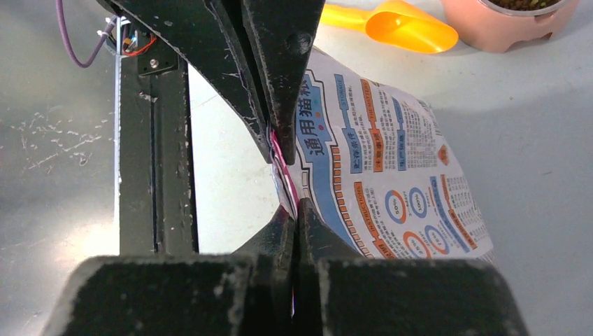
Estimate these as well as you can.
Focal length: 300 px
Q1. How far is the fingertip position from the handle near (x=345, y=17)? Round it.
A1. approx 0.37 metres

